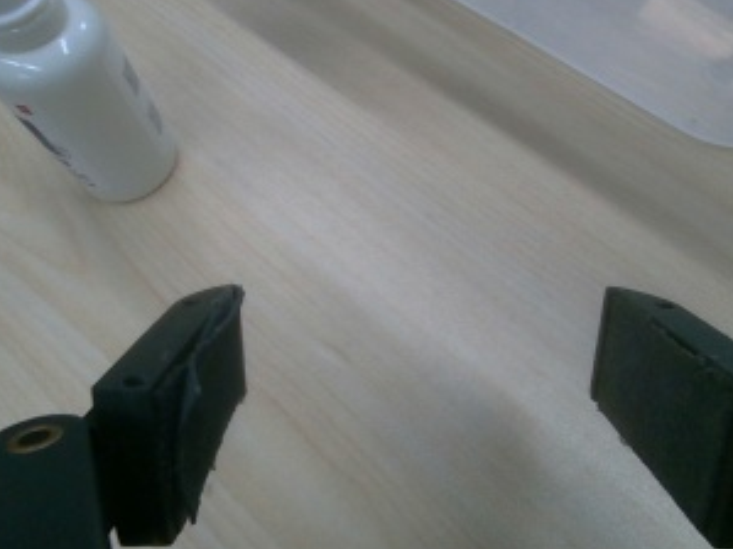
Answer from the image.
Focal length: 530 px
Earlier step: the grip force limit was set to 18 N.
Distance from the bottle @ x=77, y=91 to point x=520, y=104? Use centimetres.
12.6
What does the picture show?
A white bottle and part of a translucent plastic item sit on a light wood-grain surface, with two dark gripper fingers open in the foreground.
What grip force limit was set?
The grip force limit was set to 18 N.
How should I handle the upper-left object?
Grip the white bottle gently around its body and keep it upright in case it holds something.
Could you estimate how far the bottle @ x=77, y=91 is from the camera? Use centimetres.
12.3
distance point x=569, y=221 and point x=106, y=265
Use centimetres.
13.5
